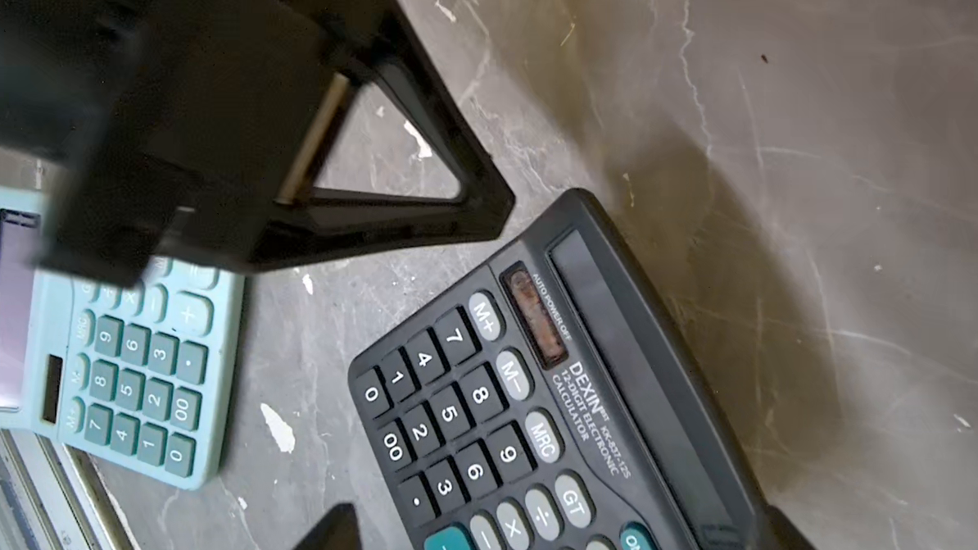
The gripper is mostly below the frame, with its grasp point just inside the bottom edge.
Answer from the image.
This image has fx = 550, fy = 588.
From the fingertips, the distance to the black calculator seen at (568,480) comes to 0.093 meters.
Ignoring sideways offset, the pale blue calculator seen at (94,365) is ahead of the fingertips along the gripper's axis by 0.156 meters.
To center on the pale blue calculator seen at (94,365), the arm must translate left.
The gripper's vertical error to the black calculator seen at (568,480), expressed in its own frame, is 0.066 meters down.
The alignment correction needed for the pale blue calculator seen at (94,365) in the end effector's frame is 0.232 meters to the left and 0.100 meters down.
